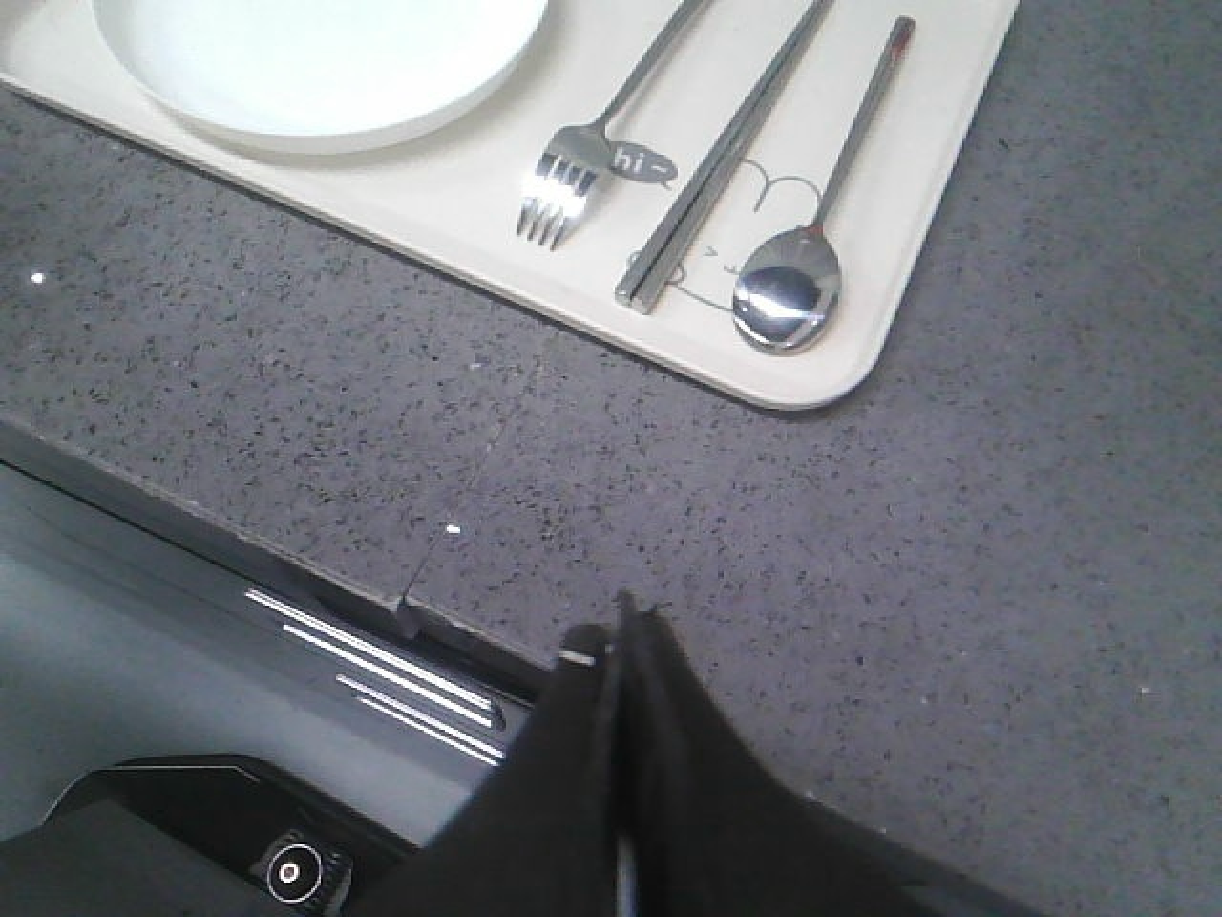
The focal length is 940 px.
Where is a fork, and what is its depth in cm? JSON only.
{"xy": [579, 153], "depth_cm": 35.6}
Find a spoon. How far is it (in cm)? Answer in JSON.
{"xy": [787, 291], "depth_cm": 33.5}
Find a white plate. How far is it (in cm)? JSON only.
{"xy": [273, 75], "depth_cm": 38.1}
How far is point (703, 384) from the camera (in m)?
0.333
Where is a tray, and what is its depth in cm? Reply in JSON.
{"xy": [434, 199], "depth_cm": 36.0}
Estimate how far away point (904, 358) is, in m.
0.340
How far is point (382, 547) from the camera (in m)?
0.302
